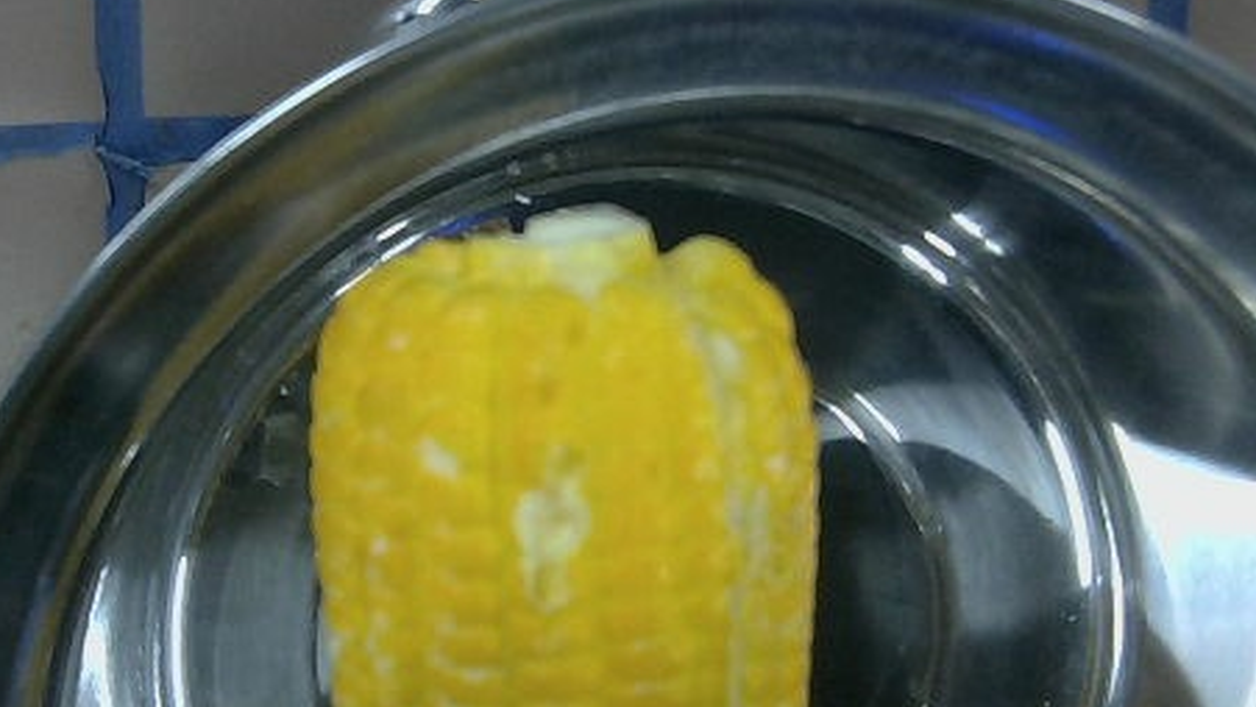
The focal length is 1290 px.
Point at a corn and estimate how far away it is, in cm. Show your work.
Position in the image: (569, 655)
Opposite edges: (327, 640), (811, 640)
Apparent size = 811 − 327 = 484 px
Actual size ≈ 5.2 cm
Distance from the camera = focal length × actual size / apparent size = 1290 × 5.2 / 484 = 13.9 cm
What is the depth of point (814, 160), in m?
0.211
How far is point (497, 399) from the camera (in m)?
0.126
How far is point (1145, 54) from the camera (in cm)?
16.8
